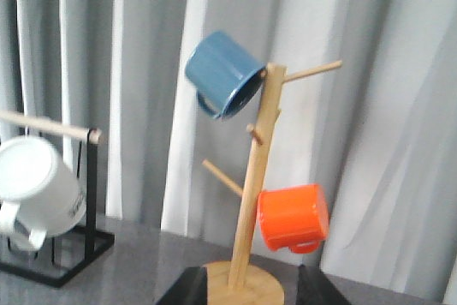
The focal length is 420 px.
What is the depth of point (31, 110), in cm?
69.3
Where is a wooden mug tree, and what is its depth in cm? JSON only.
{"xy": [246, 295], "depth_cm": 54.4}
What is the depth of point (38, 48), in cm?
66.1
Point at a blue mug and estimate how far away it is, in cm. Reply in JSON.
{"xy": [224, 73], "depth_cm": 45.5}
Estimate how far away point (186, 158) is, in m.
0.651
